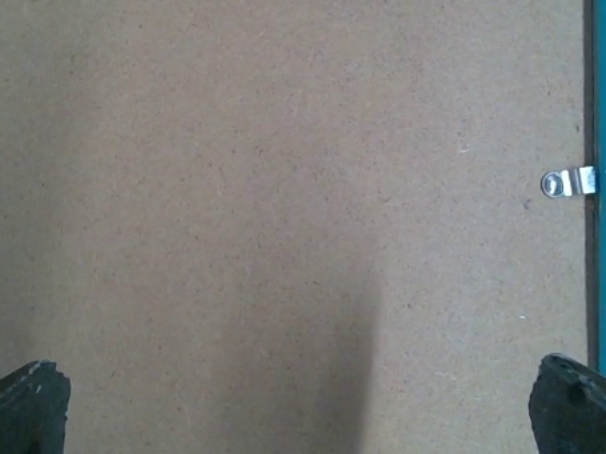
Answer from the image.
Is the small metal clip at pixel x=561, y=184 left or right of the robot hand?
Right.
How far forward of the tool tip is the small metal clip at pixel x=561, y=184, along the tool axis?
80 millimeters.
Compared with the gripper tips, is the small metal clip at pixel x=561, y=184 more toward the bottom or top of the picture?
Top.
